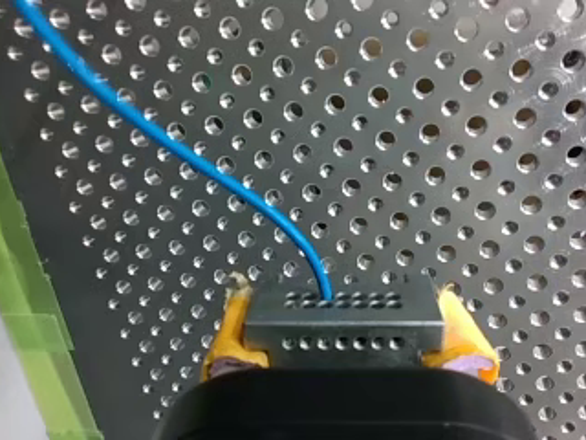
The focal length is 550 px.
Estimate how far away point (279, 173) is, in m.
0.27
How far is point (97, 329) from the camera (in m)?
0.33
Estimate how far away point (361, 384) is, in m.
0.08
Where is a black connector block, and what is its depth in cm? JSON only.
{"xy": [343, 310], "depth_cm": 11.3}
